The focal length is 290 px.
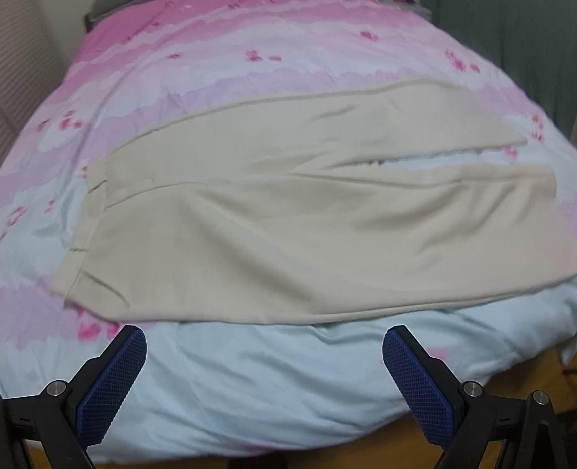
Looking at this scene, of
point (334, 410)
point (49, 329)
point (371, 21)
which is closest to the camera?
point (334, 410)

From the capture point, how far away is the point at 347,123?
48.0 centimetres

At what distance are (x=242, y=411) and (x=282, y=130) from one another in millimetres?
420

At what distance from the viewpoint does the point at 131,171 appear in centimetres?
44.6

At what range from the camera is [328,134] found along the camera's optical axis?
45.9cm

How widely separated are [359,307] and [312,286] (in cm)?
5.7

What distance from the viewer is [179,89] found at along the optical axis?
0.566 m

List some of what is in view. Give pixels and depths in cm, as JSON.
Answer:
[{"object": "wooden floor", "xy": [354, 466], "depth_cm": 58.8}]

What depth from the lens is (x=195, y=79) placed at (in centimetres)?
57.6

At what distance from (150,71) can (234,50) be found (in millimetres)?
234

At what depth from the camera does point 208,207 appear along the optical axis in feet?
1.273

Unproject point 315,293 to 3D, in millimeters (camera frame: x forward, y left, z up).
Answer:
(309, -30, -64)

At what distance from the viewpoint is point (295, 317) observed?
1.016 feet

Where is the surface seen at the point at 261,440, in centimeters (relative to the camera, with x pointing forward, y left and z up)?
(25.8, 2.5, -22.8)

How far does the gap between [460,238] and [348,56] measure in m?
0.515

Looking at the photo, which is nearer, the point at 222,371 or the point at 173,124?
the point at 222,371

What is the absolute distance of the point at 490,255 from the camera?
33.8 cm

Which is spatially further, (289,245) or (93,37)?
(93,37)
